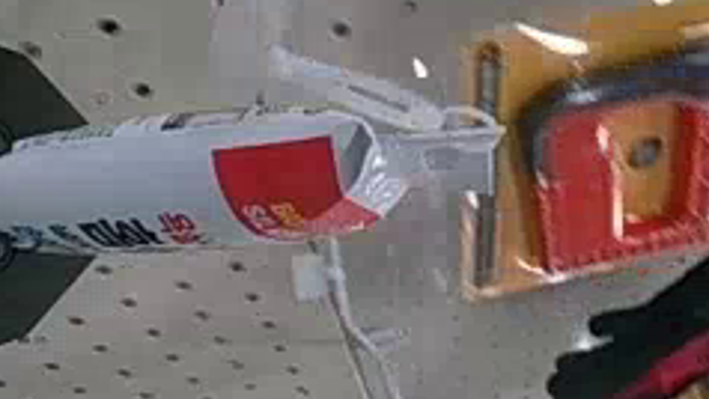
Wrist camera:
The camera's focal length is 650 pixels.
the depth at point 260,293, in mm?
359 mm
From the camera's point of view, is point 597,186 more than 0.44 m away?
No
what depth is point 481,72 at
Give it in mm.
204 mm
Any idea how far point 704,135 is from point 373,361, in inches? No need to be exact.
11 in
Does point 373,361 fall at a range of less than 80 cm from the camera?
Yes
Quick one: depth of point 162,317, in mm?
349 mm
